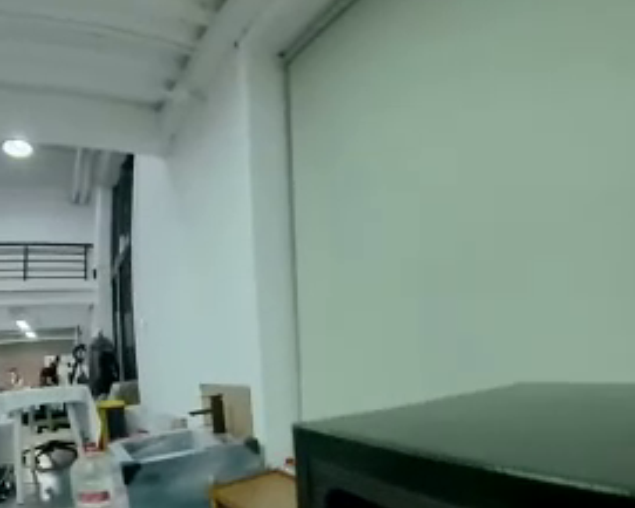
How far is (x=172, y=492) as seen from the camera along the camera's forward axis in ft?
2.970

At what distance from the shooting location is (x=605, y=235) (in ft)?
2.217

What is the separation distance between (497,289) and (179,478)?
1.118m

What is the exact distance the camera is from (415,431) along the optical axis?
0.558 feet

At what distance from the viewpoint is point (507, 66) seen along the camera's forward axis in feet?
3.015

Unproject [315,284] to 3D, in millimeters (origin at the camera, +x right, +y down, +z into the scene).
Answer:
(-9, 115, 1375)

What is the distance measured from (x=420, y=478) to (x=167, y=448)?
1.490 metres

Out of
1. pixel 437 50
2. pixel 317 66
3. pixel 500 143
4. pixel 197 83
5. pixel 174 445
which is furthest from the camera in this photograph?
pixel 197 83

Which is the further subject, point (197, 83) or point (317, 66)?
point (197, 83)

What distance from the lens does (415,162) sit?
1107 mm

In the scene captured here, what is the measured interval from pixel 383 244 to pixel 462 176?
1.051 ft

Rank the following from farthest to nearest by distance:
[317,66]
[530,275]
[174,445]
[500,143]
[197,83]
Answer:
[197,83] → [317,66] → [174,445] → [500,143] → [530,275]

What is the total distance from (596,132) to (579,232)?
0.244m

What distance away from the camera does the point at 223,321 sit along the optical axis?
151.6 cm

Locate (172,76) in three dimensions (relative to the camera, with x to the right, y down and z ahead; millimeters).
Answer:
(-880, -1157, 2167)

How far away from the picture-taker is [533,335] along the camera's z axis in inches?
29.53

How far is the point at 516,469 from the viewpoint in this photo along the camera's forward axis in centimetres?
9.8

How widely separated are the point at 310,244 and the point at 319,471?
1.268m

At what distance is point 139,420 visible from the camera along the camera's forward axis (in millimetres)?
2377

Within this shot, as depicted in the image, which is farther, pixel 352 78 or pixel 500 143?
pixel 352 78

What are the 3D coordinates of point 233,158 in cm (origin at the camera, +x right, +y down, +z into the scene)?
(-37.1, -44.0, 162.2)

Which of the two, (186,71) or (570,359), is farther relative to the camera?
(186,71)

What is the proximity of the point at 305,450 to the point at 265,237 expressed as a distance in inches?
50.30
